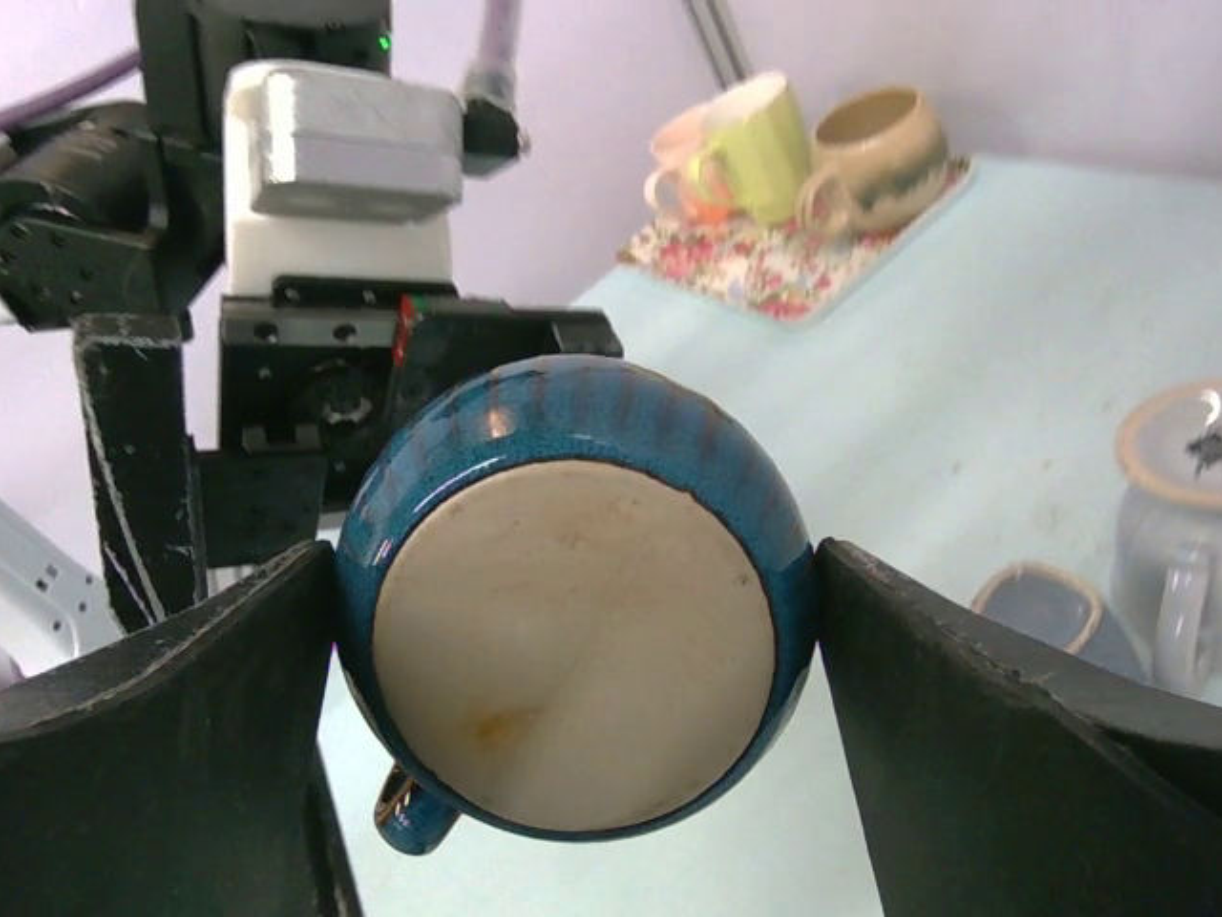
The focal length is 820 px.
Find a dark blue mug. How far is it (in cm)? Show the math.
Position in the image: (577, 625)
Edge pixels: (557, 355), (594, 839)
Apparent size = √((594 - 557)² + (839 - 355)²) = 485 px
Real size ≈ 7.7 cm
Depth = focal length × real size / apparent size = 820 × 7.7 / 485 = 13.0 cm
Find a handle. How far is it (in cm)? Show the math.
Position in the image: (415, 820)
Edge pixels: (380, 794), (440, 842)
Apparent size = √((440 - 380)² + (842 - 794)²) = 77 px
Real size ≈ 1.5 cm
Depth = focal length × real size / apparent size = 820 × 1.5 / 77 = 16.0 cm
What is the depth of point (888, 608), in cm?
11.2
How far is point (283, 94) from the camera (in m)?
0.160
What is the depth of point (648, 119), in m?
0.896
